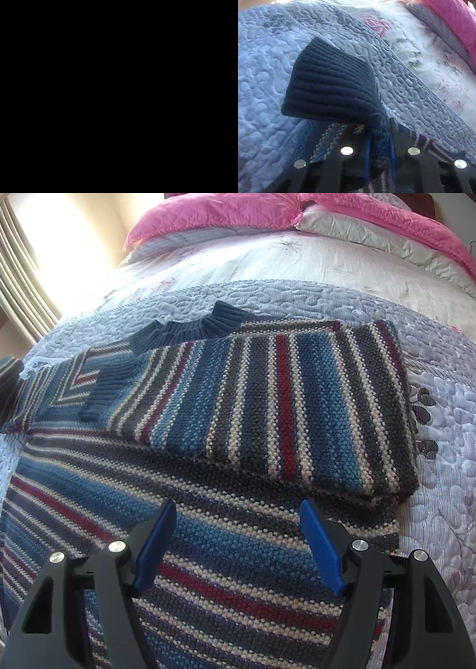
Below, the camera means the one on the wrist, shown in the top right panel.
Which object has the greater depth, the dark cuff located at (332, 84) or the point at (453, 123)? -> The point at (453, 123).
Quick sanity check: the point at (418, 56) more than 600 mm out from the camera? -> No.
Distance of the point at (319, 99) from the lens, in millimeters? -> Approximately 94 mm.
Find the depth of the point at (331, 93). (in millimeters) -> Approximately 98 mm.
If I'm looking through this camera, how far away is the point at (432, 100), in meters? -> Approximately 0.389 m.
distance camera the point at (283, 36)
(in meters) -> Approximately 0.251 m.
